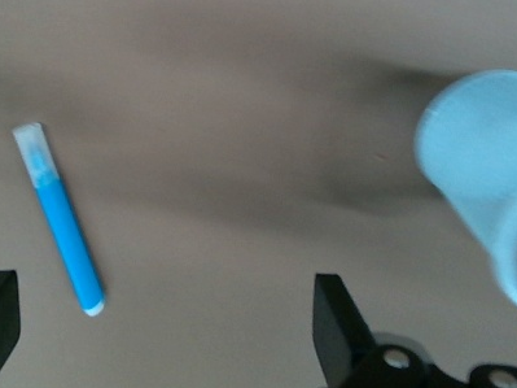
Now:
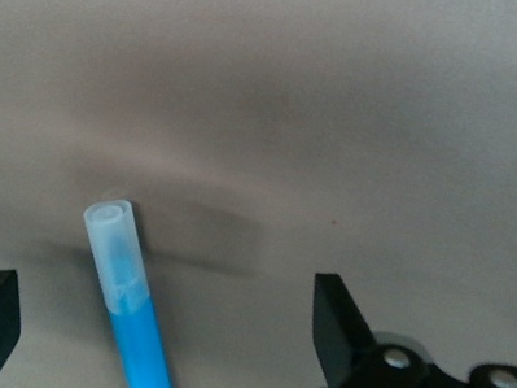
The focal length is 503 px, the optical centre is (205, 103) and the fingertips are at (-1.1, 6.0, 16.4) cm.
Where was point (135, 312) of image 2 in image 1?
[48, 184]
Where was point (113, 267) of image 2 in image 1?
[32, 160]
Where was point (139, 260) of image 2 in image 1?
[48, 156]
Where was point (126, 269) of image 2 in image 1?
[40, 161]
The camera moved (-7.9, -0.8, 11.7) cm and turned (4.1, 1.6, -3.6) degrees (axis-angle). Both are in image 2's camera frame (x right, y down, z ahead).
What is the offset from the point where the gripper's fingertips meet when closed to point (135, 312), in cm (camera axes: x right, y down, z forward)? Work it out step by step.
Same point in image 1: (48, 184)
Lens distortion: small
Corrected for the turn = (48, 184) rotated by (-4.1, -1.6, 3.6) degrees = (24, 212)
Disparity in x = 24 - 135 = -111 px
Pixels from centre = 24 - 205 = -181 px
Depth = (focal length · move right - pixels from centre · move ahead) / disparity = (503 · (-7.9) - (-181) · 11.7) / (-111) = (-3973.7 - (-2117.7)) / (-111) = -1856 / (-111) = 16.7 cm
Right of the camera = (x - centre x) · depth / focal length = (135 - 205) · 16.7 / 503 = -2.3 cm
Down from the camera = (y - centre y) · depth / focal length = (312 - 103) · 16.7 / 503 = 6.9 cm
From the fingertips = (right, down, depth) - fingertips = (-2.3, 6.9, 16.7) - (-1.1, 6.0, 16.4) = (-1.2, 0.9, 0.3) cm
Between the fingers? maybe
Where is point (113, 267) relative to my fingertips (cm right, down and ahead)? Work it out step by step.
Same point in image 1: (32, 160)
Lens distortion: small
Corrected for the turn = (32, 160) rotated by (-4.1, -1.6, 3.6) degrees = (10, 186)
Disparity in x = 10 - 113 = -103 px
Pixels from centre = 10 - 205 = -195 px
Depth = (focal length · move right - pixels from centre · move ahead) / disparity = (503 · (-7.9) - (-195) · 11.7) / (-103) = (-3973.7 - (-2281.5)) / (-103) = -1692.2 / (-103) = 16.4 cm
Right of the camera = (x - centre x) · depth / focal length = (113 - 205) · 16.4 / 503 = -3.0 cm
Down from the camera = (y - centre y) · depth / focal length = (267 - 103) · 16.4 / 503 = 5.3 cm
From the fingertips = (right, down, depth) - fingertips = (-3.0, 5.3, 16.4) - (-1.1, 6.0, 16.4) = (-1.9, -0.7, 0.0) cm
Between the fingers? yes
